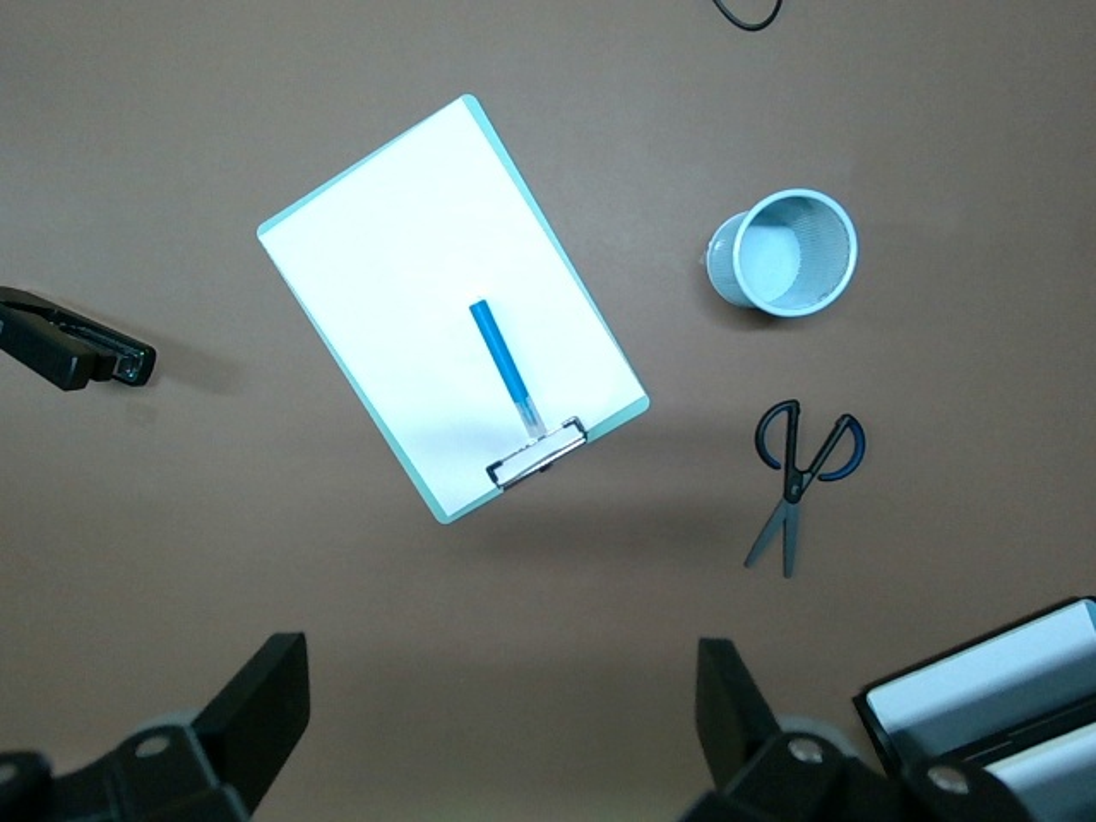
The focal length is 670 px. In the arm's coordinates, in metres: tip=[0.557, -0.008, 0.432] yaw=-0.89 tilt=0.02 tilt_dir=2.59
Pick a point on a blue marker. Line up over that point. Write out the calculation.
Blue marker: pixel (504, 362)
Spot straight below the gripper: (546, 421)
Error right in the image ≈ -0.035 m
Error up in the image ≈ 0.053 m
Image right, in the arm's axes = (cos(yaw), sin(yaw)) = (cos(-0.89), sin(-0.89)) = (0.629, -0.777)
Image up, in the arm's axes = (-sin(yaw), cos(yaw)) = (0.777, 0.629)
Move = error right × image right + error up × image up = -0.035 × (0.629, -0.777) + 0.053 × (0.777, 0.629) = (0.019, 0.061) m
Target = tip + move = (0.557, -0.008) + (0.019, 0.061) = (0.576, 0.053) m
Distance to move = √(0.019² + 0.061²) = 0.064 m
Lined up before the move (within 0.02 m)? 0.064 ≥ 0.02, so no
